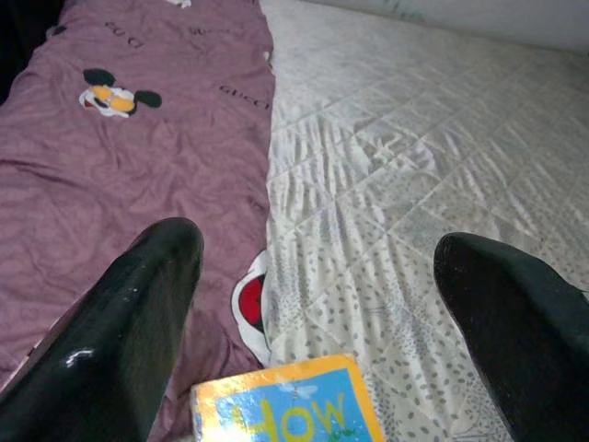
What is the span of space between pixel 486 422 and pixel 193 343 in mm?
312

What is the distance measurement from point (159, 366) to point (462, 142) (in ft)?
2.670

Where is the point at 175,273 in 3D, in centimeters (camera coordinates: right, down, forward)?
(-2.7, 1.1, 8.1)

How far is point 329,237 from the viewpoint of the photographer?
1.706 feet

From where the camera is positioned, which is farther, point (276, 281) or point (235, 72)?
point (235, 72)

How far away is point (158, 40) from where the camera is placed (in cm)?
75.5

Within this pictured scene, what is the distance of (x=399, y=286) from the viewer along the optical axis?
0.485 metres

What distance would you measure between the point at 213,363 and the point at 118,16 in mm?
769

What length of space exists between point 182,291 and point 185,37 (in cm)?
83.6

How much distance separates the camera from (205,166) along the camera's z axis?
0.522 meters

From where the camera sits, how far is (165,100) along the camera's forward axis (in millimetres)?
625

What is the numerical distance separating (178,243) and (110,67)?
0.713 m

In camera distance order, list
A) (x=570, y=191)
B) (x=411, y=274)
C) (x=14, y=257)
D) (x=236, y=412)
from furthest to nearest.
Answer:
(x=570, y=191) → (x=411, y=274) → (x=14, y=257) → (x=236, y=412)

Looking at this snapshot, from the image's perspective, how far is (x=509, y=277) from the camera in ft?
0.237

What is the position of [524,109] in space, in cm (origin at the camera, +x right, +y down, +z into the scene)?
(58.1, -29.3, 96.2)

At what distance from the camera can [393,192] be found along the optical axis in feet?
2.015

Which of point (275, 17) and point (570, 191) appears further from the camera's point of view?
point (275, 17)

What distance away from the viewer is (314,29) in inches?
40.98

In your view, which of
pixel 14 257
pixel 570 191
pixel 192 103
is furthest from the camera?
pixel 570 191

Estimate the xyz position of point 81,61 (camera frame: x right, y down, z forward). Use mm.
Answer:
(-389, -285, 653)

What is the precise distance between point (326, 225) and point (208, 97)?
327 mm

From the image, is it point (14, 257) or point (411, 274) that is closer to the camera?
point (14, 257)

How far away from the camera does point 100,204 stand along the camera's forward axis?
45.2cm
